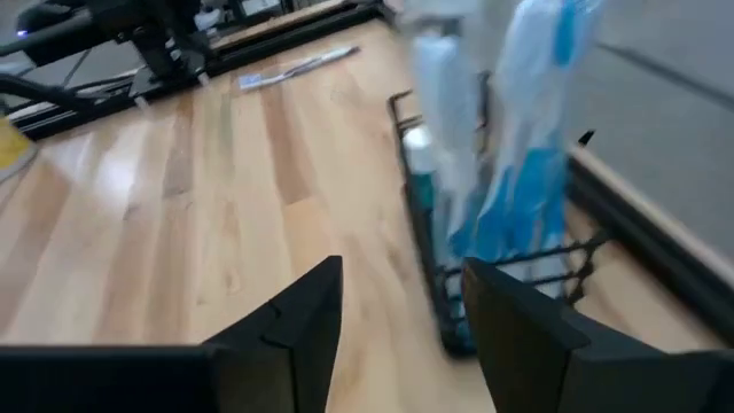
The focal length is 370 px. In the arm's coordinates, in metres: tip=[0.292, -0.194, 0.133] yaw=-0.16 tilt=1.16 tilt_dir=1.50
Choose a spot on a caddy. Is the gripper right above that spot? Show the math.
Caddy: at (446, 310)
Going straight down, the gripper lands: below the picture
Error right in the picture: about 0.014 m
Error up in the picture: about 0.056 m
Picture right, in the arm's axes = (cos(yaw), sin(yaw)) = (cos(-0.16), sin(-0.16)) = (0.987, -0.159)
Picture up, in the arm's axes = (-sin(yaw), cos(yaw)) = (0.159, 0.987)
Move = error right * picture right + error up * picture up = 0.014 * (0.987, -0.159) + 0.056 * (0.159, 0.987) = (0.023, 0.053) m
Target = tip + move = (0.292, -0.194) + (0.023, 0.053) = (0.315, -0.141) m
Distance to move = sqrt(0.023^2 + 0.053^2) = 0.058 m
Lined up (within 0.02 m)? 0.058 >= 0.02, so no
